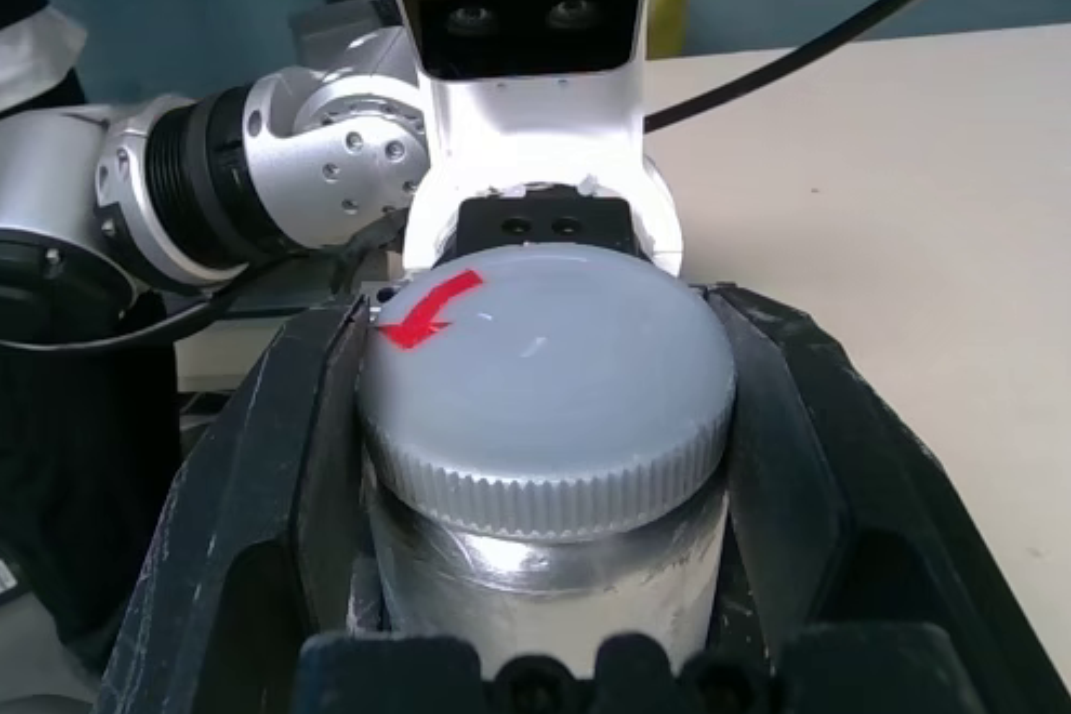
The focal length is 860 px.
[request] Give your best guess for how wide the cap near (548, 368) is. In centimeters, please.
[reply] 4.9 cm.
